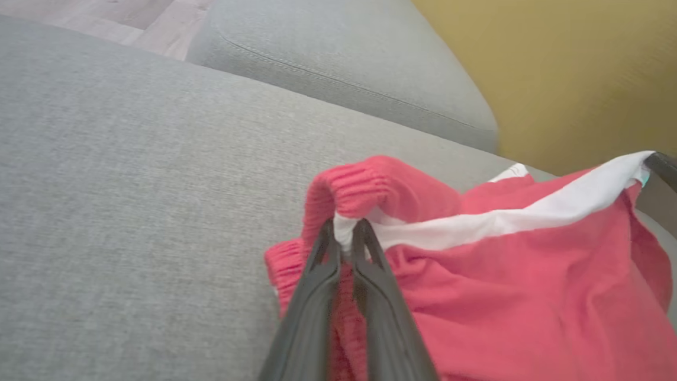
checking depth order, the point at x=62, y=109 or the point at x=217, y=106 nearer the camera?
point at x=62, y=109
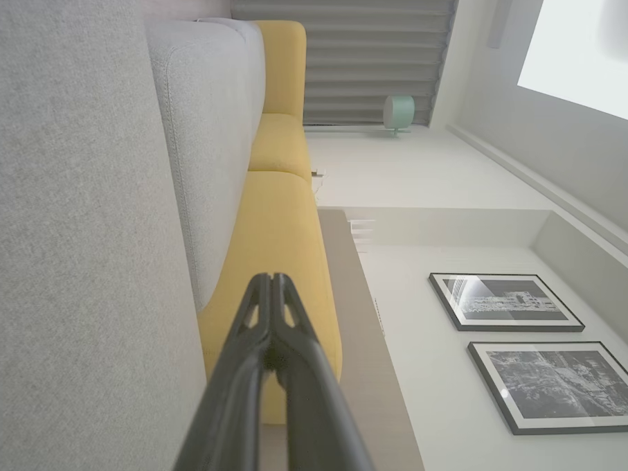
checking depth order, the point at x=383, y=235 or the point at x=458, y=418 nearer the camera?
point at x=458, y=418
